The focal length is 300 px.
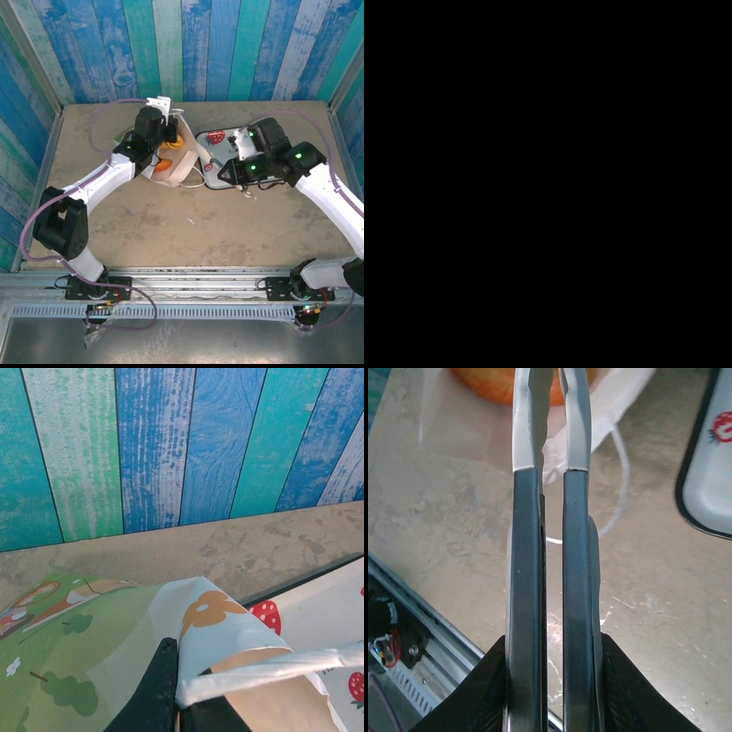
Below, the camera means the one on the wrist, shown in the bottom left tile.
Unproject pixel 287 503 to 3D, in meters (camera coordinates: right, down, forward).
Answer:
(0.198, -0.087, 0.558)

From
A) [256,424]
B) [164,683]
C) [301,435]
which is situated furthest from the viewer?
[301,435]

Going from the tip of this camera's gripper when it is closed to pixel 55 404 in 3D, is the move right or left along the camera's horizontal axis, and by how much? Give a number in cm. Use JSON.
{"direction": "left", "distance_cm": 14.0}

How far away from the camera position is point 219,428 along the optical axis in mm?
410

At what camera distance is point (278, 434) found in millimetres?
445

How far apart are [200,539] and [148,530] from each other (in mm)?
90

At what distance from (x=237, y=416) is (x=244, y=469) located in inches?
3.57

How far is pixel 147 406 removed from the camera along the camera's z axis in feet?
1.177

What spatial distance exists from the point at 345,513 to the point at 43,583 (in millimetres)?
532

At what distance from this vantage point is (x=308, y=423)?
449 mm

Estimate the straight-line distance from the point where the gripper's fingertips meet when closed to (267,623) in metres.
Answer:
0.309

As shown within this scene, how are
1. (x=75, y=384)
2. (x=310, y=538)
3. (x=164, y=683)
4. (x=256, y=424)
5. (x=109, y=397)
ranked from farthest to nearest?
(x=310, y=538), (x=256, y=424), (x=109, y=397), (x=75, y=384), (x=164, y=683)

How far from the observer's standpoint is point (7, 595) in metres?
0.369

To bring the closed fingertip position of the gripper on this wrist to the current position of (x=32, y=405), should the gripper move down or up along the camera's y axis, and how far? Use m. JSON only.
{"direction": "up", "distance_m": 0.192}

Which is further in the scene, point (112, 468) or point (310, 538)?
point (310, 538)

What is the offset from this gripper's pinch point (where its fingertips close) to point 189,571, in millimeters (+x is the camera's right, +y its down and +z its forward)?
(11, -2, 331)

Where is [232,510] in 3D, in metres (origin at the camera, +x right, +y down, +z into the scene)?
(0.089, -0.069, 0.528)

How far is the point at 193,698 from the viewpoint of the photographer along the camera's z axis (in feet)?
0.193

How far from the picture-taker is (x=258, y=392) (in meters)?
0.390

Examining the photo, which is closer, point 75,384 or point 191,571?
point 75,384

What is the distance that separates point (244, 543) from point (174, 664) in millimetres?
417

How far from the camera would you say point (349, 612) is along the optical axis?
40.2 centimetres

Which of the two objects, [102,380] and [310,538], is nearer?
[102,380]

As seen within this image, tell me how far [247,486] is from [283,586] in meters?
0.179

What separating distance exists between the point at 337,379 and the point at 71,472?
15.22 inches

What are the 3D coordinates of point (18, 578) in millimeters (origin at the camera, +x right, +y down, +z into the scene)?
(-218, 38, 388)

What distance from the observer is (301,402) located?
41.9 cm
